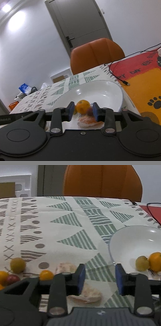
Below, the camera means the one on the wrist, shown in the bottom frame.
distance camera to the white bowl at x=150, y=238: 33.8 cm
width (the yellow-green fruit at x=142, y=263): 2.5 cm
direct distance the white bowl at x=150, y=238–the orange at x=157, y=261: 9.3 cm
